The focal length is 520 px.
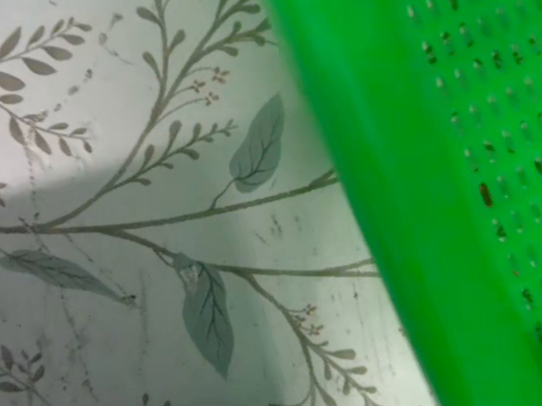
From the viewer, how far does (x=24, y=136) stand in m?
0.161

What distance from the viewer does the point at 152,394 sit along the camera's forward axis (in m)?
0.166

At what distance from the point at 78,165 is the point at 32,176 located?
0.015 m

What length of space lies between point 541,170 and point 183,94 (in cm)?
12.0

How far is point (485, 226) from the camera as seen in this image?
0.570 feet

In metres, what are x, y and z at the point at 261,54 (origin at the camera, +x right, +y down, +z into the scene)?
(-0.004, -0.045, 0.169)

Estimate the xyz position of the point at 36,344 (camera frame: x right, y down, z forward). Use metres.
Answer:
(-0.075, 0.042, 0.162)

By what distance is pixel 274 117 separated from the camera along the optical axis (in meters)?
0.170

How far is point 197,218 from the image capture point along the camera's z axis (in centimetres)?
16.7

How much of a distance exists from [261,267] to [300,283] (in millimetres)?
14

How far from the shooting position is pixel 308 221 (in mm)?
172

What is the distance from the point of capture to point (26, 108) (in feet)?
0.527

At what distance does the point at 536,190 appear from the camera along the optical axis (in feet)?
0.579

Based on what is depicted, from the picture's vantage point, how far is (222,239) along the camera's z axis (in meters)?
0.169

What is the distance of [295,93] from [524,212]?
84 mm

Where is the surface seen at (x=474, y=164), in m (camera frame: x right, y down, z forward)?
(0.066, -0.012, 0.175)

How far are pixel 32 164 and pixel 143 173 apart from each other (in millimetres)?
34
